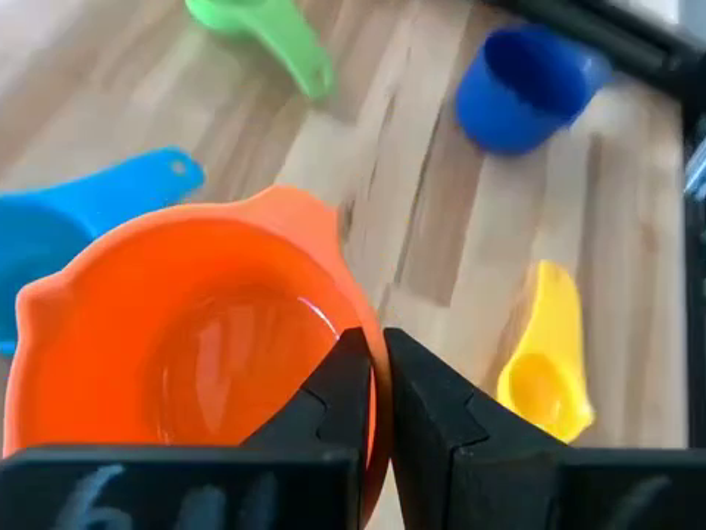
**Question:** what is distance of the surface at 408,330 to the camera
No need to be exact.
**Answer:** 12 inches.

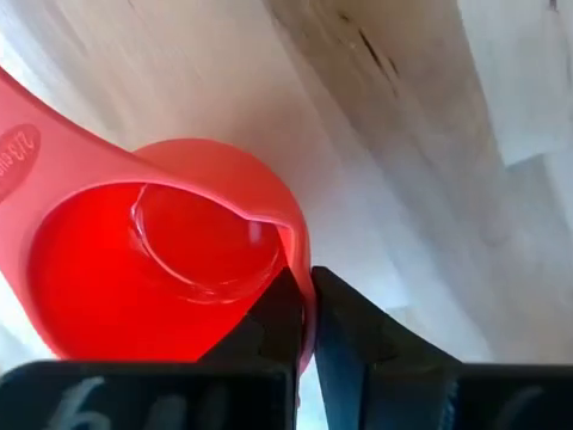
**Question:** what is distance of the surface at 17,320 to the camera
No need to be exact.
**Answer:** 9 inches.

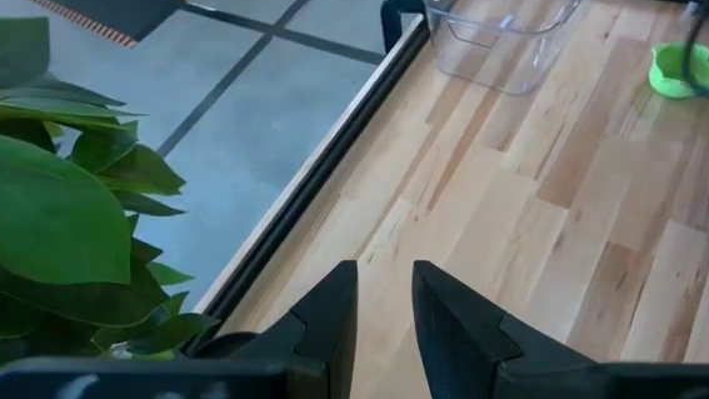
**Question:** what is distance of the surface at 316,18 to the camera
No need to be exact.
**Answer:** 85 inches.

